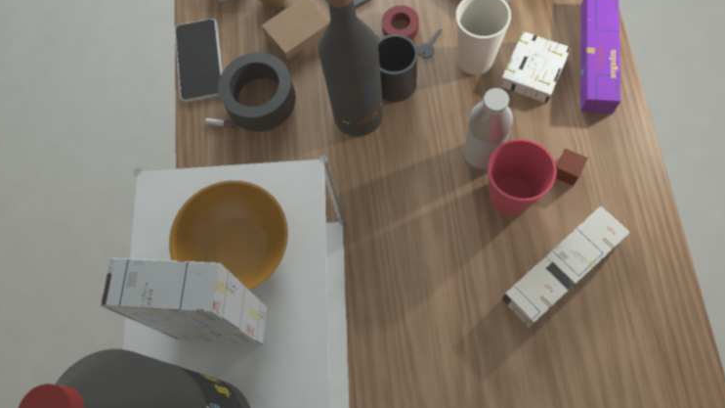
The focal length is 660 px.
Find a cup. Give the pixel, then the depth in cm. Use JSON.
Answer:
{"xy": [519, 175], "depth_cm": 94.3}

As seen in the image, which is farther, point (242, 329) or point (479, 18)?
point (479, 18)

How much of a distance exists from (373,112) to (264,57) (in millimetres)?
197

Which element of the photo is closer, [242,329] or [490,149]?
[242,329]

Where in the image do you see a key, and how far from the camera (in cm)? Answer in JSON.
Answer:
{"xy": [428, 47], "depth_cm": 103.3}

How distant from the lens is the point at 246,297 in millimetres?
593

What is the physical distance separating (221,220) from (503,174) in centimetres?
43.0

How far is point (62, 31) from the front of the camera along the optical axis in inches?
82.08

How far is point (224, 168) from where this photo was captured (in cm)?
73.4

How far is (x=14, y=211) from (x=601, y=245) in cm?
166.7

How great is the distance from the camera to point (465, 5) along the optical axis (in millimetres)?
935

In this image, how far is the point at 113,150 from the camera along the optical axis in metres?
1.927

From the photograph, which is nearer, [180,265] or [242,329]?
[180,265]

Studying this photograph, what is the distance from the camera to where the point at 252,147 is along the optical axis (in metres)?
0.998

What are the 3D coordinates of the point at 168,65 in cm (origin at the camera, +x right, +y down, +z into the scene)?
(-59.9, -42.9, 201.5)

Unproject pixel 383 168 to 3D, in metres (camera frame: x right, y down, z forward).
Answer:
(0.031, -0.052, 0.972)

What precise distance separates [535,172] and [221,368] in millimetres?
501

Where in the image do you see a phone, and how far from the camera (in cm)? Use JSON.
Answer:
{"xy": [197, 60], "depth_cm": 104.8}

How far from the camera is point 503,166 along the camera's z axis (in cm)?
92.1

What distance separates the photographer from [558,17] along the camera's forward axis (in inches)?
40.92
